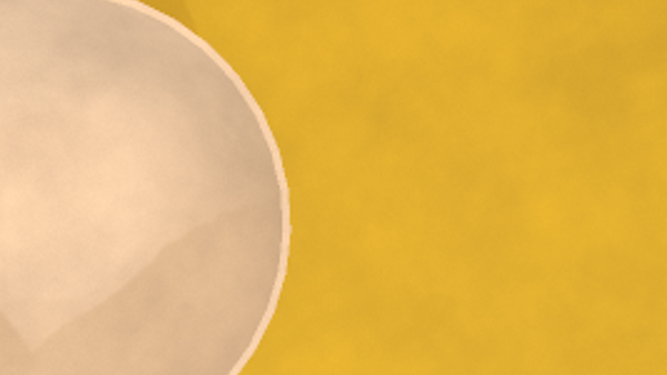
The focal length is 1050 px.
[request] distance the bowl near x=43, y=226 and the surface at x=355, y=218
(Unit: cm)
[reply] 13.4 centimeters
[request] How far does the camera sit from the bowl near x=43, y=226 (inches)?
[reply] 16.9 inches
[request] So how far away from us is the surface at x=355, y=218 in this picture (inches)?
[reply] 18.3 inches
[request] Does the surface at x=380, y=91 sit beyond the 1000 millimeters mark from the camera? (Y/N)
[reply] N
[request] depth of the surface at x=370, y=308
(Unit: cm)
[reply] 47.2 centimeters
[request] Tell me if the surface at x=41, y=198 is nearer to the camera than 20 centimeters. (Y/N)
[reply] N
